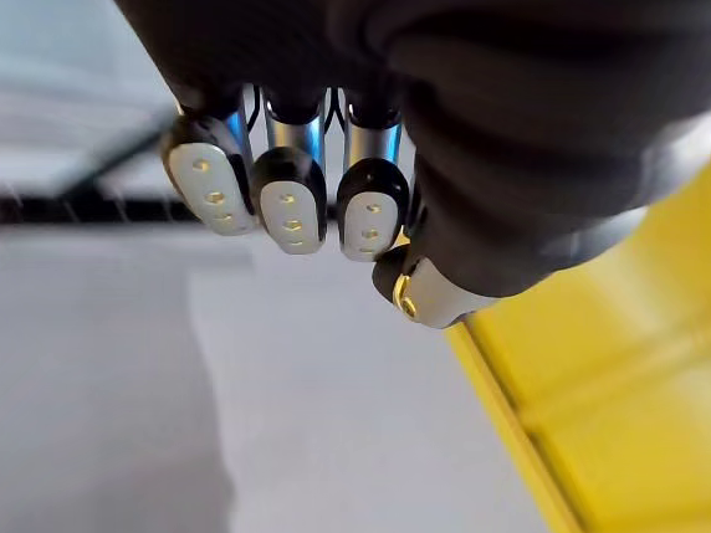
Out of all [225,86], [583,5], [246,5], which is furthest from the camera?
[225,86]

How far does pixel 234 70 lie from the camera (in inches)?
2.96

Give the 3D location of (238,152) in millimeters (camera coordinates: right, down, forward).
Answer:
(-33, -32, 108)

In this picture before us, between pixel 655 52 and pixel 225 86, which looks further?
pixel 225 86

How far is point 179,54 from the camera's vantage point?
0.072 metres

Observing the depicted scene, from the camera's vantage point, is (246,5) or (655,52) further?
(246,5)

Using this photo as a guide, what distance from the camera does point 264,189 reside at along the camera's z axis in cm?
10.7

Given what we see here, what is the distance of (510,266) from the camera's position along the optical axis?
7.6 centimetres

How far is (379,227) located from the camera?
11.5 cm

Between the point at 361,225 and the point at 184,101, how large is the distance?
5.4 cm

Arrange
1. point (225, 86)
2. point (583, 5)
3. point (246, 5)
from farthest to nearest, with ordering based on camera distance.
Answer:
point (225, 86), point (246, 5), point (583, 5)

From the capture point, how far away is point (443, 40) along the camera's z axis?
0.167 feet

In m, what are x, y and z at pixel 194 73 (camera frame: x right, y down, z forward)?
(-0.032, -0.039, 0.078)

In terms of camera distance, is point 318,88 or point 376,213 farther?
point 376,213

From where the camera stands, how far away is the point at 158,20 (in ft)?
0.212

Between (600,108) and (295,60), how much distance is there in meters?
0.052

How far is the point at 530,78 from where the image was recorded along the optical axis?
0.153ft

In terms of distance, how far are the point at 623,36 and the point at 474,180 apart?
1.05 inches

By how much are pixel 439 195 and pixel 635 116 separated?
1.35 inches

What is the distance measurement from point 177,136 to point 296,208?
3.6 centimetres

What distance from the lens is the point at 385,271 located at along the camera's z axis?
0.126 m

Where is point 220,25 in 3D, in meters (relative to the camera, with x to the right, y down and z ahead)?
(-0.023, -0.041, 0.065)
